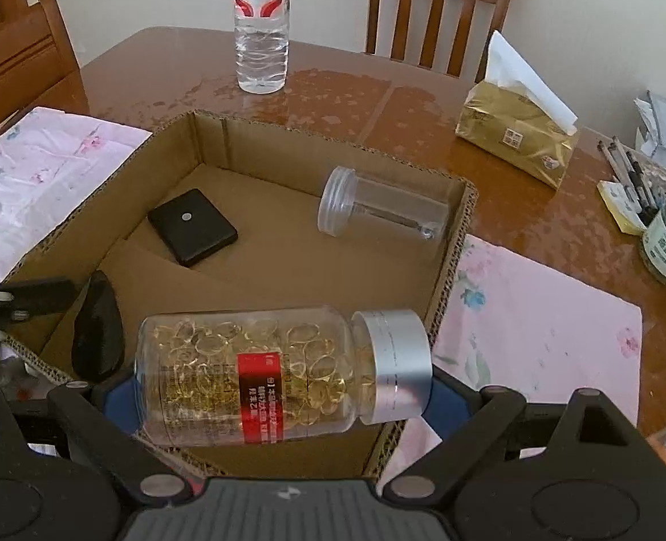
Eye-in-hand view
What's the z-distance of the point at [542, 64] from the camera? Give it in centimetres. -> It's roughly 100.2 cm from the lens.
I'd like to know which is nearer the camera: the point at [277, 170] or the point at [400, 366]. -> That would be the point at [400, 366].
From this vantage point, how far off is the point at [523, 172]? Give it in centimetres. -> It's roughly 42.9 cm from the lens.
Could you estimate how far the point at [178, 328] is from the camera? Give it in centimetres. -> About 11.2 cm from the camera.
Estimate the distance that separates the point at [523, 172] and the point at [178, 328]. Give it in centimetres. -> It comes to 42.6 cm.
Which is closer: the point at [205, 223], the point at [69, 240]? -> I'd say the point at [69, 240].
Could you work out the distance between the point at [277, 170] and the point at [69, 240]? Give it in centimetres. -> Around 18.2 cm.
